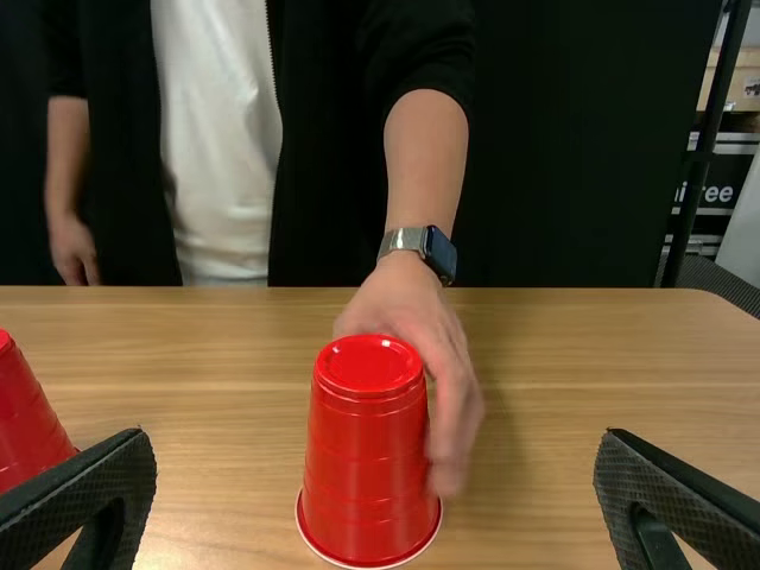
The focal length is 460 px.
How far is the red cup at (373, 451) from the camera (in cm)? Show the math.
Real size ≈ 6.6 cm
Edges: (306, 451), (424, 451)
Size in pixels = 424 − 306 = 118 px
Distance = focal length × real size ÷ size in pixels = 460 × 6.6 ÷ 118 = 25.7 cm
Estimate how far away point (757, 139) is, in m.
1.823
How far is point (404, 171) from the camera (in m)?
0.404
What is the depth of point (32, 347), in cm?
49.9
